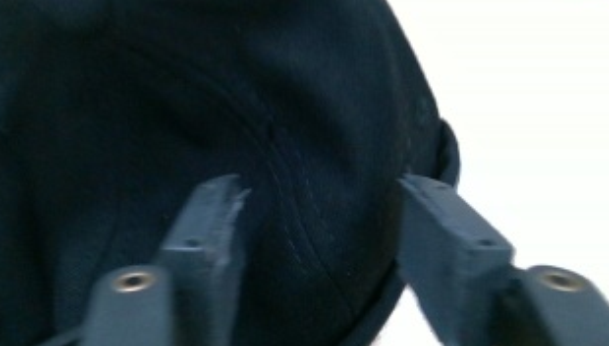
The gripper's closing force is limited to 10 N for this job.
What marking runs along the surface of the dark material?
A seam with stitching

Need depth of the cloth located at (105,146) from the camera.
14.0 centimeters

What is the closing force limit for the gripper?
The closing force limit is 10 N.

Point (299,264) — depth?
12.5 centimeters

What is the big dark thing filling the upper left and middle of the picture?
It is a piece of dark navy or black fabric, possibly a garment.

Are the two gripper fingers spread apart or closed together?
The gripper fingers are spread apart.

